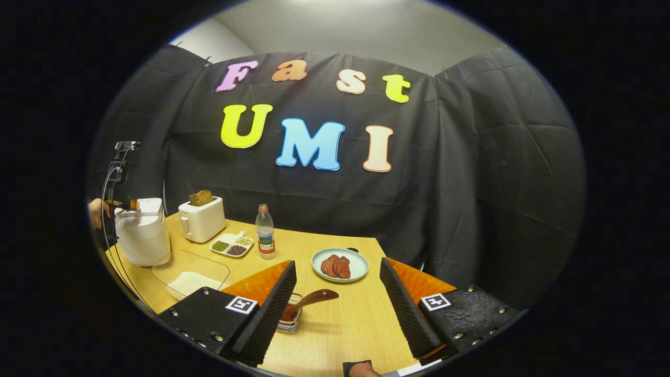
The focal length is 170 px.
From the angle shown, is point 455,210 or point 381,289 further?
point 455,210

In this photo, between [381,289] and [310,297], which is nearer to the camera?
[310,297]

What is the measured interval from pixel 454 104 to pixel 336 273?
3.666ft

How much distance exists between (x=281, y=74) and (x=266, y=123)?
0.40 meters

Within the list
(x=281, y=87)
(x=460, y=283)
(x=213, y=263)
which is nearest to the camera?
(x=213, y=263)

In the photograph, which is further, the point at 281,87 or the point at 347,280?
the point at 281,87

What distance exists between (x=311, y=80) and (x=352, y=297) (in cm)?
118.2

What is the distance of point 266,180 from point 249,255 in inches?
19.70

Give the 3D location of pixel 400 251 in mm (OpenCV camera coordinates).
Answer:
(382, 403, 893)

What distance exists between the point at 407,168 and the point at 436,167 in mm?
170

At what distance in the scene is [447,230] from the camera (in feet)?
2.23

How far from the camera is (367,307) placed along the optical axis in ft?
1.11

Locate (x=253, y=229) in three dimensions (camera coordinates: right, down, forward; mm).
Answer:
(-406, 209, 733)

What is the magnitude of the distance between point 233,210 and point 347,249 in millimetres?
739

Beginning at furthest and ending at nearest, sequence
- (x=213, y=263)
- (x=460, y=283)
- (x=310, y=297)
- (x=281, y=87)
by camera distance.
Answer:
(x=281, y=87)
(x=460, y=283)
(x=213, y=263)
(x=310, y=297)

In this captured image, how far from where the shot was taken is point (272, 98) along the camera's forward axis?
2.618 ft

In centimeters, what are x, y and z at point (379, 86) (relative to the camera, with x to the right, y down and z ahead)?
(26.1, -72.2, 80.5)

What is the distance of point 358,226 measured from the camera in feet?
3.03

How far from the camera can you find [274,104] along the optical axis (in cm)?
80.7

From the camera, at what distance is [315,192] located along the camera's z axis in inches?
35.28

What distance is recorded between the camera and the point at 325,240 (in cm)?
73.2

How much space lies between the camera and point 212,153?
812mm

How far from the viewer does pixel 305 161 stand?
86.8 centimetres
